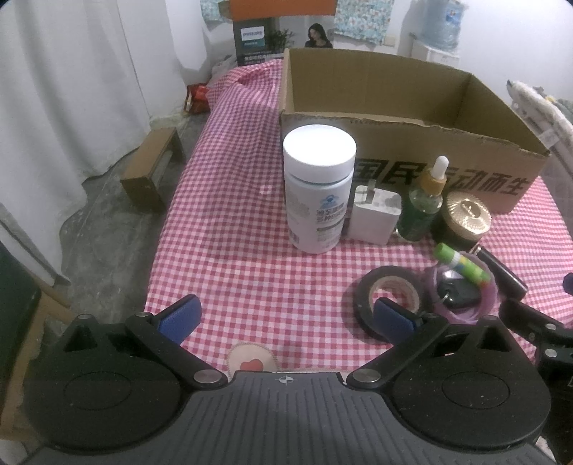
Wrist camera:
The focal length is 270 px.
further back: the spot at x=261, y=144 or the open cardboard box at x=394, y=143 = spot at x=261, y=144
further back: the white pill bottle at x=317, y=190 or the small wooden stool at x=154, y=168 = small wooden stool
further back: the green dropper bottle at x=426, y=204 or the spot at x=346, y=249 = spot at x=346, y=249
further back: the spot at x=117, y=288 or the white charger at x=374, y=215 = spot at x=117, y=288
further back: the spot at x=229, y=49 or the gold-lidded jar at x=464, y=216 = spot at x=229, y=49
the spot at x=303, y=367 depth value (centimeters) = 19
